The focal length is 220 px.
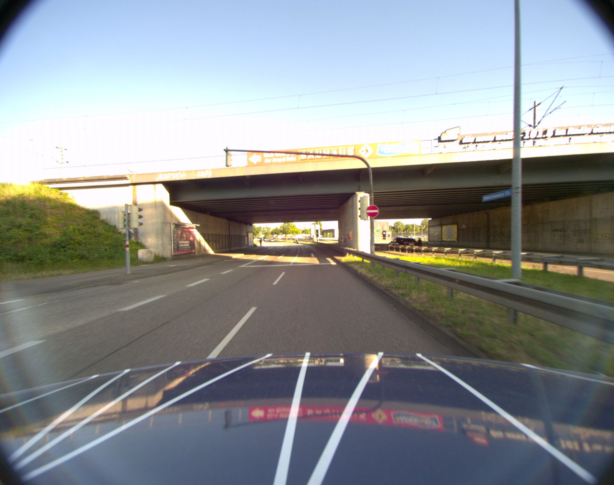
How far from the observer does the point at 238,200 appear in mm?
18954

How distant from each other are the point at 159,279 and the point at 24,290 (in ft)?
14.0

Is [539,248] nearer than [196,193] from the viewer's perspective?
No

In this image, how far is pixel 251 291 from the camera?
7453 millimetres

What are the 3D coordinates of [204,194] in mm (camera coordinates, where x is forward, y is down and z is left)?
(18323, -4311, 8807)

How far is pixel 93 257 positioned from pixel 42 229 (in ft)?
13.4

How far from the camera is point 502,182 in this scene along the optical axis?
50.5ft

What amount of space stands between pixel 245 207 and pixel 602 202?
30.4 m

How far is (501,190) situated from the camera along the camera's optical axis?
17118 millimetres

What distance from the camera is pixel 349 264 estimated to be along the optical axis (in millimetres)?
12193

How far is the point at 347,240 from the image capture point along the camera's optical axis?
62.7ft

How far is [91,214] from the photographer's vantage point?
17457 millimetres

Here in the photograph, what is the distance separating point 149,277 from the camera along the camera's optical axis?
10781 mm

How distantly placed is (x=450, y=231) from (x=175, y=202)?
37899 millimetres

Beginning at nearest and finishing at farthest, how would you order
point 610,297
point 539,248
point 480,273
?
point 610,297, point 480,273, point 539,248

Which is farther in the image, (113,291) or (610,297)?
(113,291)

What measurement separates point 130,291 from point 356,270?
916 cm

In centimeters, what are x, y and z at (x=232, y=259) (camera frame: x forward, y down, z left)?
(2082, 142, 728)

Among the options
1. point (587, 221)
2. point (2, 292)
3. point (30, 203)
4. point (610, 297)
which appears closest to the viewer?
point (610, 297)

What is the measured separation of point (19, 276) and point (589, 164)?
32578mm

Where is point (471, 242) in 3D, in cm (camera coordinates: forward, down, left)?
(3036, -32, -2296)

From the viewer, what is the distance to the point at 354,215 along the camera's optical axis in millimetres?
16262
